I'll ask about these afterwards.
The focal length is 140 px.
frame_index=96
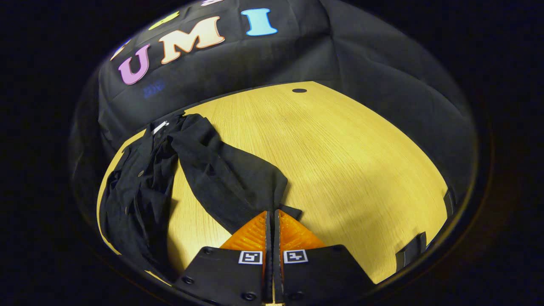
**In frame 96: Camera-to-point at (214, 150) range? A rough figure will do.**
0.22m

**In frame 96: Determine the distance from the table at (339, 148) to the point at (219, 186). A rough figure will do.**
0.19m

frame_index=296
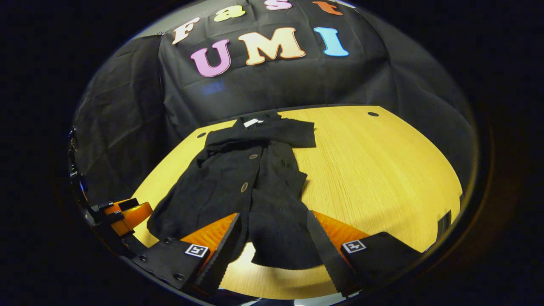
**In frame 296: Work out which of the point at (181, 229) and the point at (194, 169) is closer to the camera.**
the point at (181, 229)

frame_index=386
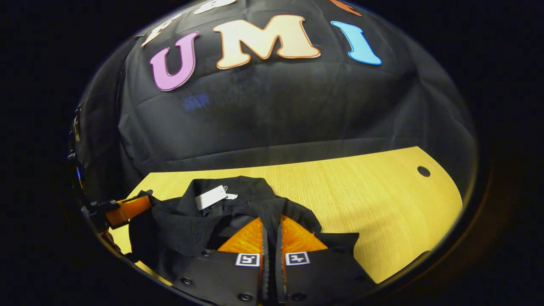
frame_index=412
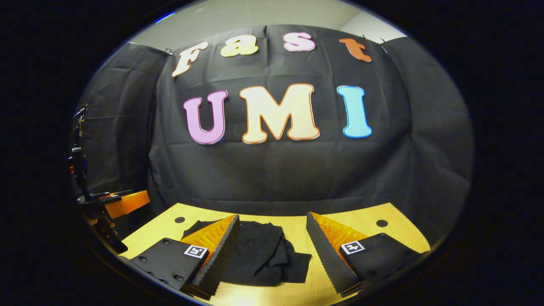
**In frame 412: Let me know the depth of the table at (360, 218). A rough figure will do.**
0.41m

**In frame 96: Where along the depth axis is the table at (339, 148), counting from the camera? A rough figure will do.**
0.20m

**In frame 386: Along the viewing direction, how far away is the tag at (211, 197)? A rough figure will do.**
0.25m

